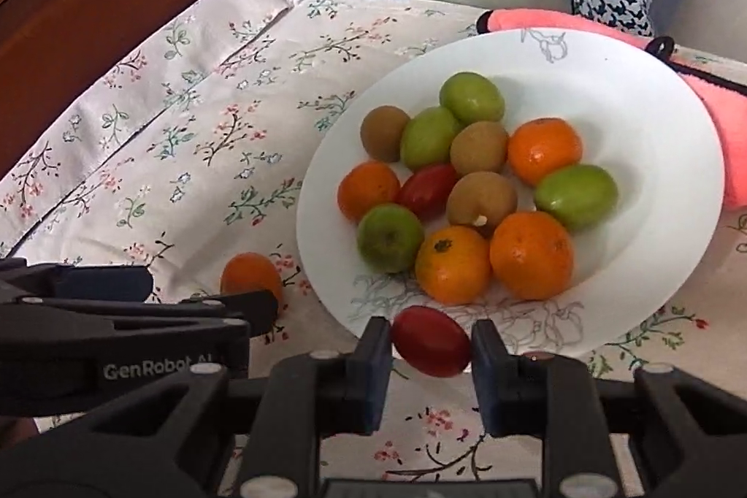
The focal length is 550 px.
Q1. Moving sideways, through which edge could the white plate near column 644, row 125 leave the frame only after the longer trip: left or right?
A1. Left.

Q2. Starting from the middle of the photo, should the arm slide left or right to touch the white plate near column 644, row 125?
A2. Right.

